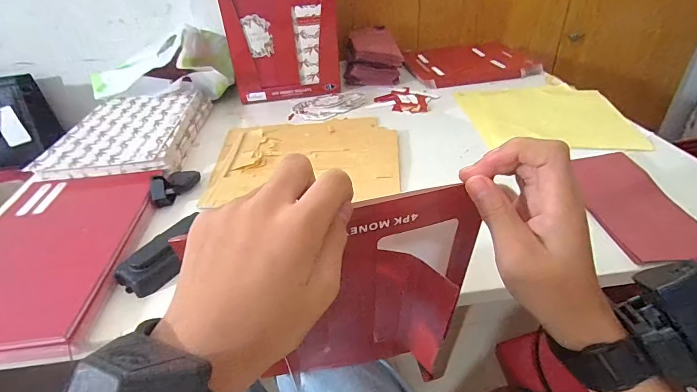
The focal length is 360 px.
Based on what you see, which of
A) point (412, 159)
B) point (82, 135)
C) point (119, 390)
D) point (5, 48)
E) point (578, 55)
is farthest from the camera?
point (578, 55)

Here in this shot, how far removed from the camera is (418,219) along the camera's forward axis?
0.231 m

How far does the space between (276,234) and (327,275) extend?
0.034 m

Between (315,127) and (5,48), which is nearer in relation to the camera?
(315,127)

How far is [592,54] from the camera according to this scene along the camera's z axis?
1.041m

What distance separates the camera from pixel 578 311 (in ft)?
0.664

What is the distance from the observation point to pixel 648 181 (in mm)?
437

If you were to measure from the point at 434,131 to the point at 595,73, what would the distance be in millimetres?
796

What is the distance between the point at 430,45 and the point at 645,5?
22.40 inches

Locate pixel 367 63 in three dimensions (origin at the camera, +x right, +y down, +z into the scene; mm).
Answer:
(41, -277, 760)

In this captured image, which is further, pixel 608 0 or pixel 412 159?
pixel 608 0

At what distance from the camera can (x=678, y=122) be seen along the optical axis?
46.60 inches

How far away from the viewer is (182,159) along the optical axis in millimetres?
566

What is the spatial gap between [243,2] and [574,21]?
869 mm

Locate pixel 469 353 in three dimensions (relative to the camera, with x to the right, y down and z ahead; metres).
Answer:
(0.271, 0.351, 0.813)

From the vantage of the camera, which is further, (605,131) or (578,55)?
(578,55)

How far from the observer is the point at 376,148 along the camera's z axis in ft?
1.780

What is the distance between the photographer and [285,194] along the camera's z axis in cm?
17.9

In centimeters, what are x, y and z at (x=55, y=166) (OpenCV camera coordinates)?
(-40.1, -4.1, 49.9)

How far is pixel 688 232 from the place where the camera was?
0.385 metres

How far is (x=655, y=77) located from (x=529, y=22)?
476 mm

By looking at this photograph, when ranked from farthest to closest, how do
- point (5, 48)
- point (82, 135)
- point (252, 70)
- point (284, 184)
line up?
point (5, 48) → point (252, 70) → point (82, 135) → point (284, 184)

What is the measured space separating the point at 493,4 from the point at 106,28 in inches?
36.83
